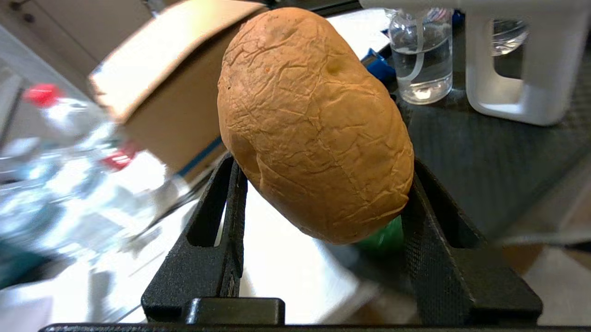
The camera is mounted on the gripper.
(1) Estimate the camera's range to the surface at (x=258, y=204). Tell me briefly.
Solution: About 0.413 metres.
